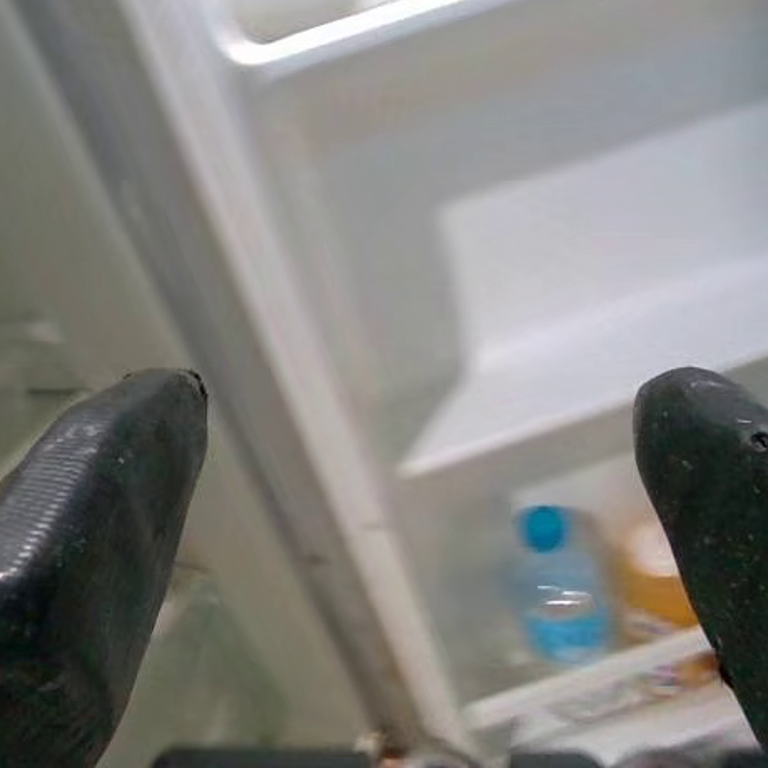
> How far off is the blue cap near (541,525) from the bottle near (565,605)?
That's roughly 5.9 cm.
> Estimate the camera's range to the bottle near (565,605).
About 46.0 cm from the camera.
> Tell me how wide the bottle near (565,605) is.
5.9 cm, roughly.
